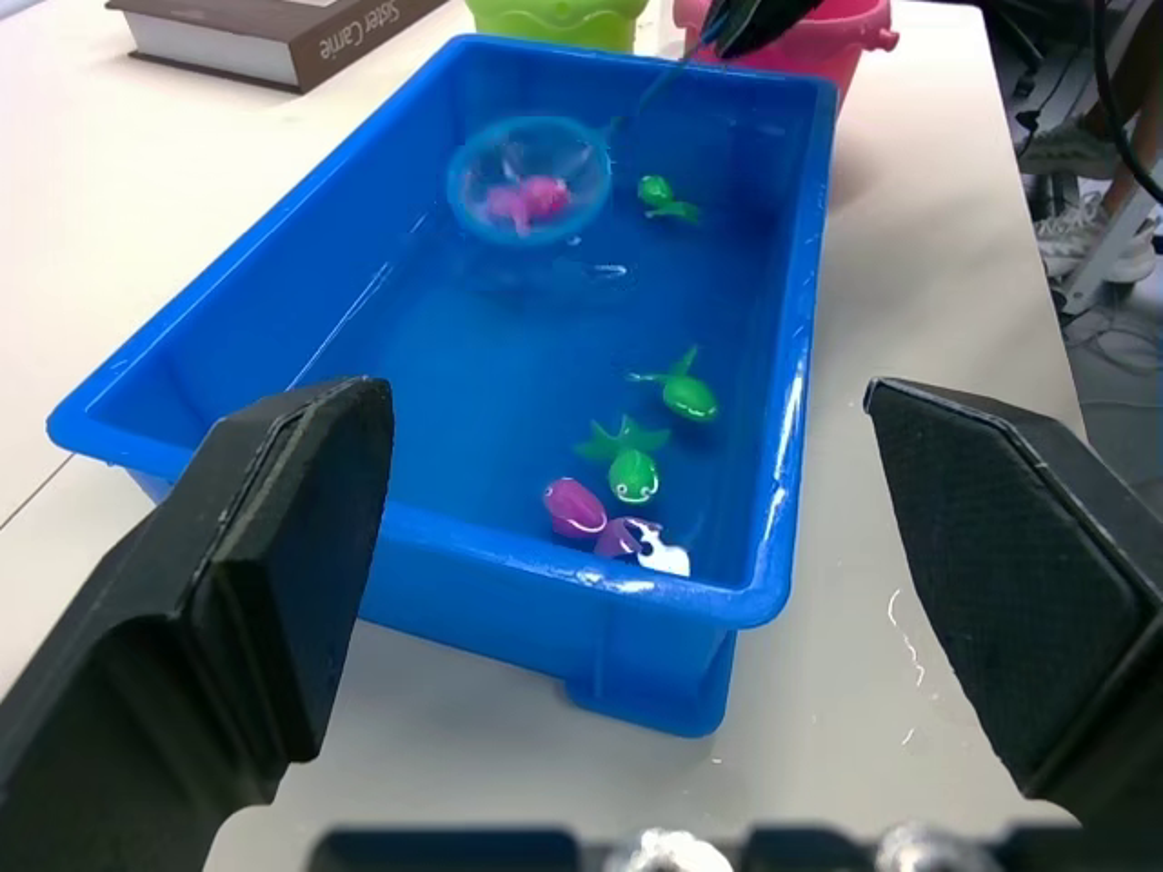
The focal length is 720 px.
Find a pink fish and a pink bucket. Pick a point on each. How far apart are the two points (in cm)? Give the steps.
Pink fish: pixel (531, 200), depth ≈ 31.2 cm
Pink bucket: pixel (825, 46), depth ≈ 33.5 cm
Difference across the image ≈ 16.1 cm
Depth difference = 33.5 − 31.2 = 2.3 cm
Distance = √(difference across the image² + depth difference²) = √(16.1² + 2.3²) = 16.3 cm
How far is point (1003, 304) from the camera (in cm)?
34.1
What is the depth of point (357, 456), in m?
0.080
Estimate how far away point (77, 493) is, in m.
0.256
